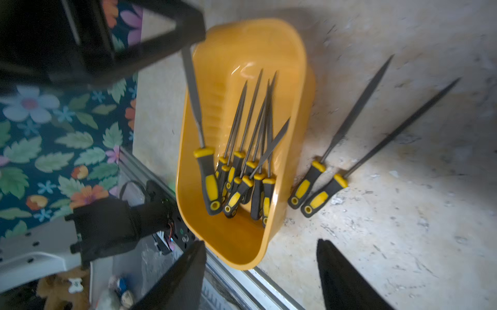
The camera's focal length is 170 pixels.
### Distance from the end of the fingers to the thin dark blade at pixel (x=371, y=86), please.
17.2 cm

